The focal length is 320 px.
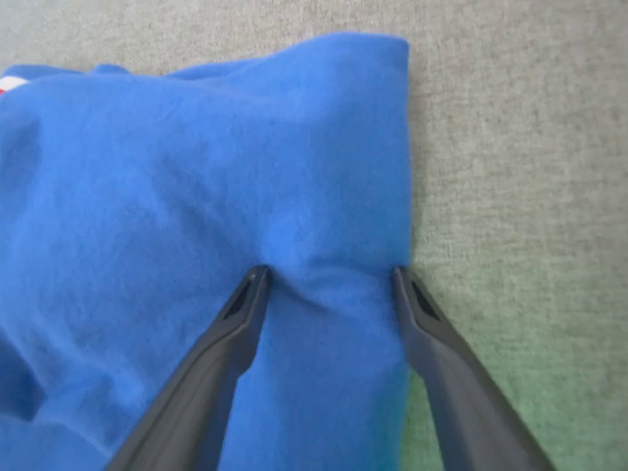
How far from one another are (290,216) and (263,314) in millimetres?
29

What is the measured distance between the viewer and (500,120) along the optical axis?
0.099 metres

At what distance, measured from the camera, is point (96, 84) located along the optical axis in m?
0.112

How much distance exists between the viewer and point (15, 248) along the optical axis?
0.367 feet

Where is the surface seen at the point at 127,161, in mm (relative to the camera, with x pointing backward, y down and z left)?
(-102, -23, 58)

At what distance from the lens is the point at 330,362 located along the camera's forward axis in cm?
9.6

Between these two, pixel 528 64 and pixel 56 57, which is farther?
pixel 56 57

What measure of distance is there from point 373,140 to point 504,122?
44mm

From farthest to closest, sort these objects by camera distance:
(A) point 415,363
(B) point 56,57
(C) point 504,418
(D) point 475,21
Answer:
(B) point 56,57 → (D) point 475,21 → (A) point 415,363 → (C) point 504,418

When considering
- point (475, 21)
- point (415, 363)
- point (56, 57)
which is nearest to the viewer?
point (415, 363)

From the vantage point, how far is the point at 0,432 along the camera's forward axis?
0.128m

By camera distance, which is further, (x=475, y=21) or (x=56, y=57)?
(x=56, y=57)

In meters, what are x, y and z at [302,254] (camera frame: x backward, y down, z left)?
(-0.092, 0.005, 0.003)

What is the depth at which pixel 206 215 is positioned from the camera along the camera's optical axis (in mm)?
102

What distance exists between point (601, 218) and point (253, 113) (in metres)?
0.105

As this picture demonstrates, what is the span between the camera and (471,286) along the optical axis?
3.65 inches

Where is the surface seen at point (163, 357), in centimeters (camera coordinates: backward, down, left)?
(-10.9, 4.1, 5.0)

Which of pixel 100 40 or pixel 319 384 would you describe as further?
pixel 100 40

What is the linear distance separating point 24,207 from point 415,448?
15.0 cm

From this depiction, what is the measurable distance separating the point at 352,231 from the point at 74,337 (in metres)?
0.099

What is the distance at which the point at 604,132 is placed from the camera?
0.088 m

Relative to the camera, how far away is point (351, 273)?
0.310ft

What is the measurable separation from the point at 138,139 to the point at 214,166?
0.088 feet
